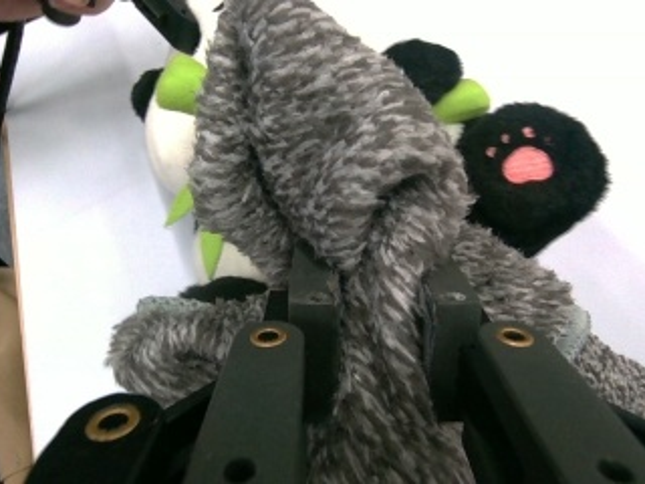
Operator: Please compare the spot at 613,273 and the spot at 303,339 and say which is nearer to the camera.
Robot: spot at 303,339
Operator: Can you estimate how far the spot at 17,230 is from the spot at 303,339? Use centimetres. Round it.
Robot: 34
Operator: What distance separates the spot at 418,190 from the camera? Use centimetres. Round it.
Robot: 9
